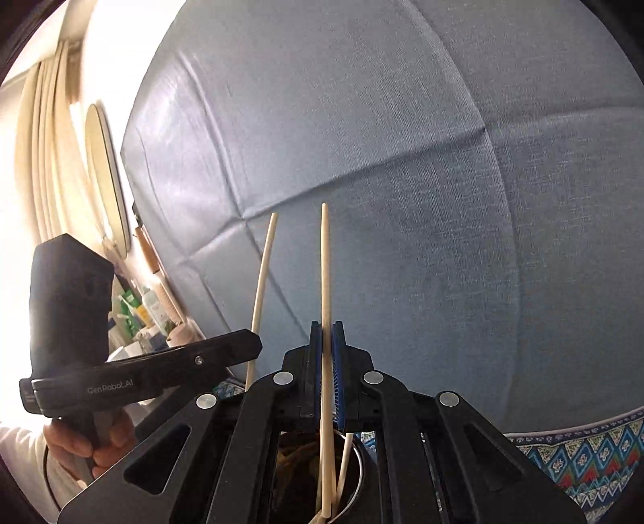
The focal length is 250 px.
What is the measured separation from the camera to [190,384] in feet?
0.367

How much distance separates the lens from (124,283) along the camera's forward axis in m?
0.875

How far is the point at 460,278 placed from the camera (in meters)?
0.141

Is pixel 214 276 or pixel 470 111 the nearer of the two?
pixel 470 111

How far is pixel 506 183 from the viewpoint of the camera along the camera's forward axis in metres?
0.099

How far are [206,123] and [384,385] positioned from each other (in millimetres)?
262

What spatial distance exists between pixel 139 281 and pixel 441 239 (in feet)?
2.736

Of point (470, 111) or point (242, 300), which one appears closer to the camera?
point (470, 111)

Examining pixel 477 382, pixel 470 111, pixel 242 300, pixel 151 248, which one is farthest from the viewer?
pixel 151 248

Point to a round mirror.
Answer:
(107,177)

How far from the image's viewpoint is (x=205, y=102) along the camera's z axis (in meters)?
0.187

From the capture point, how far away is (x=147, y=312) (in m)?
0.683

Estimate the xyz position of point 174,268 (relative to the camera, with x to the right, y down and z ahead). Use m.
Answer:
(-0.288, 0.000, 0.428)

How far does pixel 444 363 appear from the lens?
0.179 meters

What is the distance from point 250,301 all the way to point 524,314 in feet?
0.931

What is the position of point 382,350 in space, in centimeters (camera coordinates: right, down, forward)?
(5.5, 7.4, 21.1)

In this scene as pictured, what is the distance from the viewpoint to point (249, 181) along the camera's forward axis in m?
0.202

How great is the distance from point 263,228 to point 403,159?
0.137 meters
